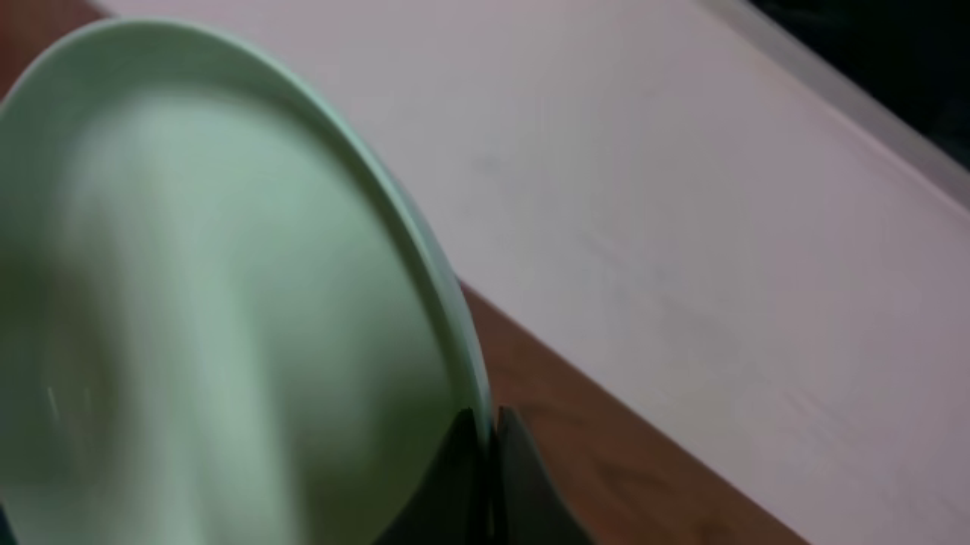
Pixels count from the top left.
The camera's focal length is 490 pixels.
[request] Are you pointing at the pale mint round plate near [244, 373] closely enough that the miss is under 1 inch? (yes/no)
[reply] No
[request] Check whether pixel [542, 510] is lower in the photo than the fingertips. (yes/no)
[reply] Yes
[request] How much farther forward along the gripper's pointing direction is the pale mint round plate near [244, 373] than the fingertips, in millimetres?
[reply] ~42 millimetres
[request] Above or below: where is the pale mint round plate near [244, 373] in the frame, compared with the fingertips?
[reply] Above
